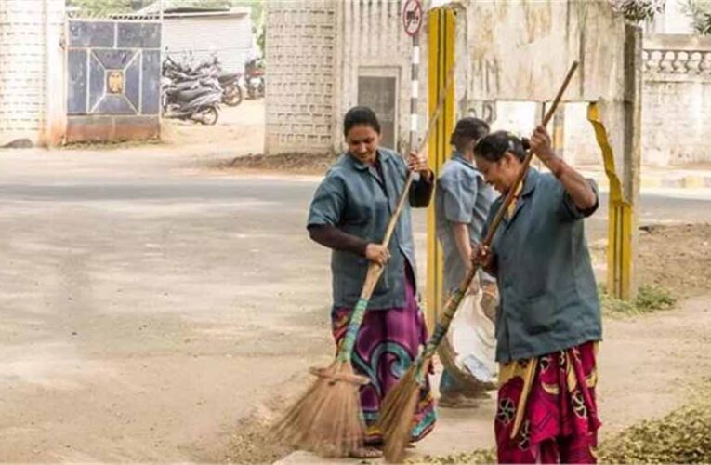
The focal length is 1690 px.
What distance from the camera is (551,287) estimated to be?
552cm

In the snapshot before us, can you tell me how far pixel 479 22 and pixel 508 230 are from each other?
457 centimetres

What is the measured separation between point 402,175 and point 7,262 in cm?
726

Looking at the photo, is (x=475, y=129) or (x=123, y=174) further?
(x=123, y=174)

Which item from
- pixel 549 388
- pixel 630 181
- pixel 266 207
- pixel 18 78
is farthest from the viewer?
pixel 18 78

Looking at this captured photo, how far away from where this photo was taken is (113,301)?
11.8 m

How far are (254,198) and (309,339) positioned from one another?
9478 millimetres

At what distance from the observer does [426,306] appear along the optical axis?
9906mm

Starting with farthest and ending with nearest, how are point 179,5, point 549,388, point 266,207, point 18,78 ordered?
point 179,5, point 18,78, point 266,207, point 549,388

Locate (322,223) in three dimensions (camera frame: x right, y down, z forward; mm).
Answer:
(-131, -35, 6793)

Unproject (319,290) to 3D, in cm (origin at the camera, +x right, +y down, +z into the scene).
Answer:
(-27, 42, 1237)

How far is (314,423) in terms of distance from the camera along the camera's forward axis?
6.70m

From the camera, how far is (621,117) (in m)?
11.3

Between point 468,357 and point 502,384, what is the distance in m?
2.42

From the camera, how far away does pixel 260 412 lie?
832cm

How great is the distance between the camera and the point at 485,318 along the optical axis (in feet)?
26.8

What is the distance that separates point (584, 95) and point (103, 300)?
3629 millimetres

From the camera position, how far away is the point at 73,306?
11516mm

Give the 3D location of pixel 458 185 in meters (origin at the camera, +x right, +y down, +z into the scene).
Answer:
(0.49, -0.22, 7.96)

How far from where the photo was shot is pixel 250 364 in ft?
31.4

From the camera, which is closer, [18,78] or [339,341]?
[339,341]

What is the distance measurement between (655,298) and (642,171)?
13.1m

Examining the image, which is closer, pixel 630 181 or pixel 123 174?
pixel 630 181
